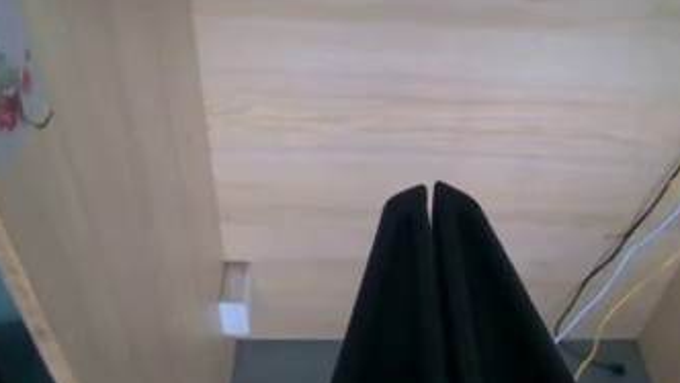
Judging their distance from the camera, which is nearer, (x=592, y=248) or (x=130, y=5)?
(x=130, y=5)

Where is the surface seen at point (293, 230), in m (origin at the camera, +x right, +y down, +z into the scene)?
(-0.064, 0.062, 1.026)

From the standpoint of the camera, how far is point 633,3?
79.4cm

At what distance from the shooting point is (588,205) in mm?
1011

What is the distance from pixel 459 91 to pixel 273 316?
52.2cm

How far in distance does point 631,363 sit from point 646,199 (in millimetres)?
347

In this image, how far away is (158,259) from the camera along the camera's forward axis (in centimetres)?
65.8

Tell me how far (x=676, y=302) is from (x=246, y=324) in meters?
0.695

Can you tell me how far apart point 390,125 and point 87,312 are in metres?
0.523

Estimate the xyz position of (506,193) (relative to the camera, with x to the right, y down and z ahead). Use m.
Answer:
(0.250, 0.006, 0.990)

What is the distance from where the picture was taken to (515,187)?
981 millimetres

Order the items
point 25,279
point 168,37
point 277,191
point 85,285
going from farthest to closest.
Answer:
1. point 277,191
2. point 168,37
3. point 85,285
4. point 25,279

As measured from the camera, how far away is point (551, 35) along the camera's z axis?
0.821m

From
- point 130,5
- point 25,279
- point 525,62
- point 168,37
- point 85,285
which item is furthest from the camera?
point 525,62

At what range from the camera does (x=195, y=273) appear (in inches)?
33.13

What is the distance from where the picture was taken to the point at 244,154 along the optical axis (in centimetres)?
93.0

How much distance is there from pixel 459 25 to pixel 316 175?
0.285 metres

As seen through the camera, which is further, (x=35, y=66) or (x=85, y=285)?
(x=85, y=285)

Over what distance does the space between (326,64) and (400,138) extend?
14.9cm

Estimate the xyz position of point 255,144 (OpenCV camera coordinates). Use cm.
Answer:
(-10.7, -5.8, 91.7)

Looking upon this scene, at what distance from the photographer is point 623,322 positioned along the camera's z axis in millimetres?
1182

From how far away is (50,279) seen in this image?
16.22 inches

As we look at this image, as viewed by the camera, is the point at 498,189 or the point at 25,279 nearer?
the point at 25,279
